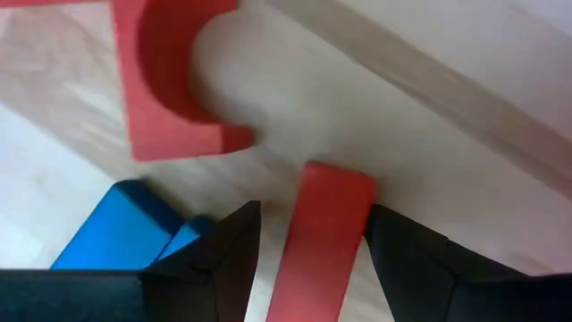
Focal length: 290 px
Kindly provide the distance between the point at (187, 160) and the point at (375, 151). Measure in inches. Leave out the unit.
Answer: 2.8
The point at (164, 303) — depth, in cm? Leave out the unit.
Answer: 3.9
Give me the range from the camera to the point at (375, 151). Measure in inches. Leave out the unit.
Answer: 4.1
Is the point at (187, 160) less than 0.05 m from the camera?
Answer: No
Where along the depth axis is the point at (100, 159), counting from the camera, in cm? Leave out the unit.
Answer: 11.5
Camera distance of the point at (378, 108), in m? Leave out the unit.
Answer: 0.103
